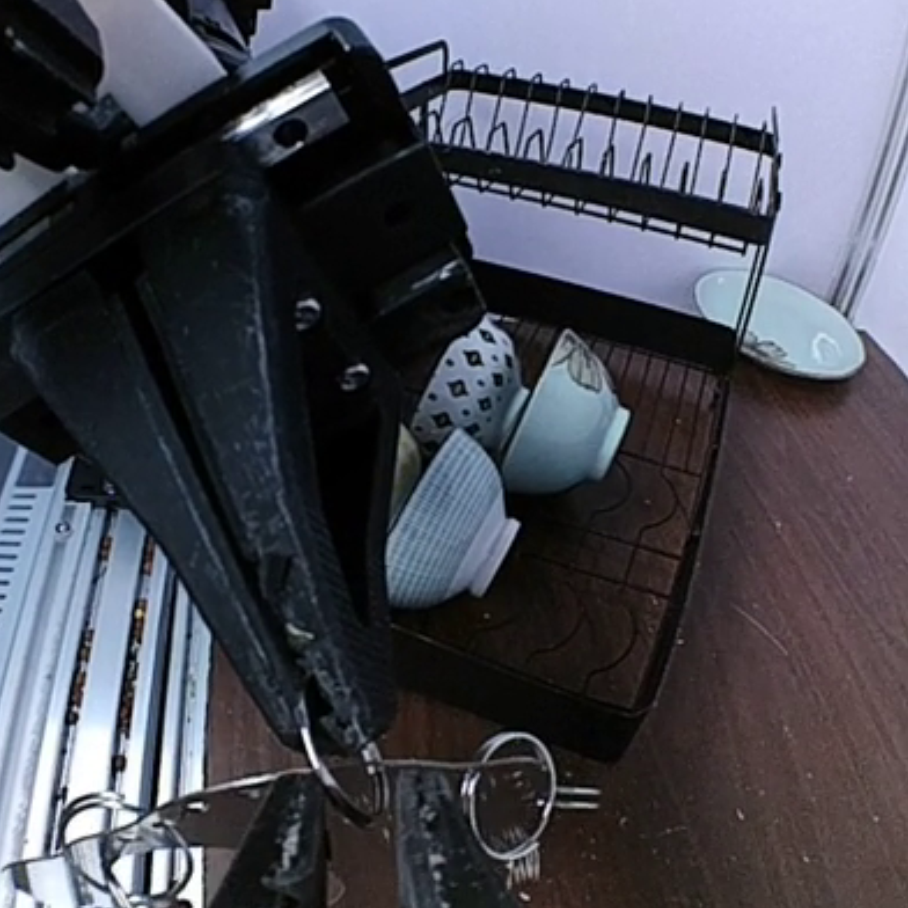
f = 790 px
> Does aligning the hand with the dish rack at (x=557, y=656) involve moving right? Answer yes or no.
yes
> If the end effector travels 20 inches straight along where it's pointed, does it stop short of the dish rack? Answer yes or no.
no
